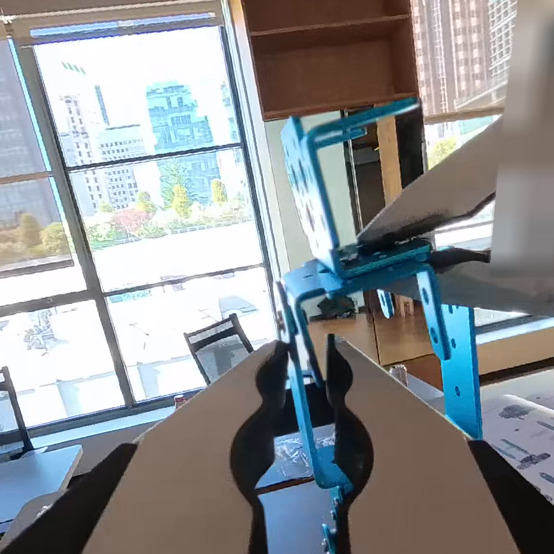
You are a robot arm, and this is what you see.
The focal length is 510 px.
the spot at 496,316 distance to camera	4.22 m
the spot at 41,410 depth	3.61 m
camera depth of the spot at 316,177	0.12 m
